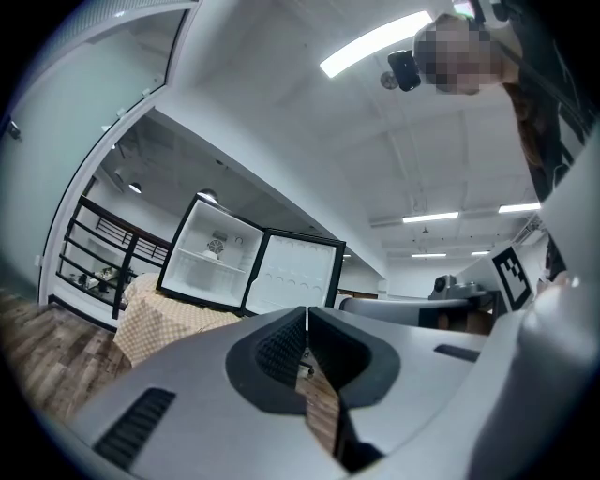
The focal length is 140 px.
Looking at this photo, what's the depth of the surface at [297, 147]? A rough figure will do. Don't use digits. Eight feet.
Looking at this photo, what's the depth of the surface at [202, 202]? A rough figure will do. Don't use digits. Two feet.
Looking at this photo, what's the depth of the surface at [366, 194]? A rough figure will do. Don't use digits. Twelve feet.
